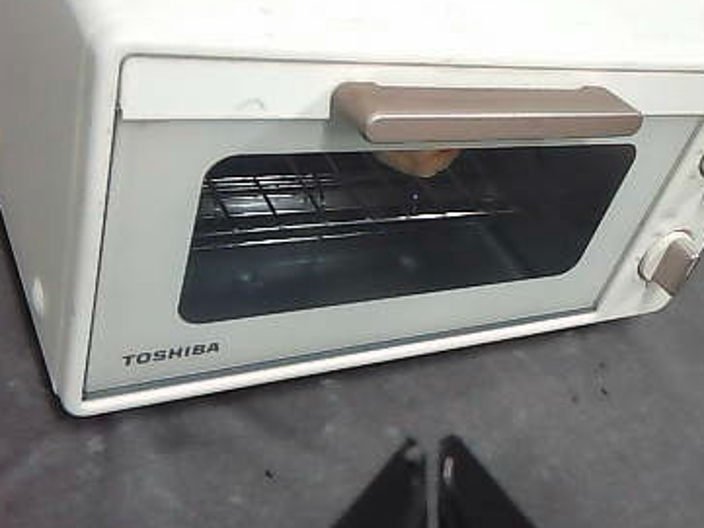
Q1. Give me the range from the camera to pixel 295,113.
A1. 32.0 centimeters

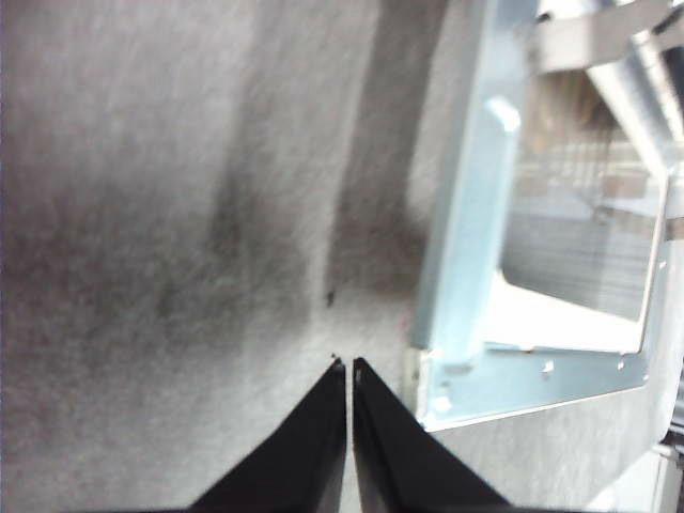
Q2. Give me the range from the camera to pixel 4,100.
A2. 8.5 centimeters

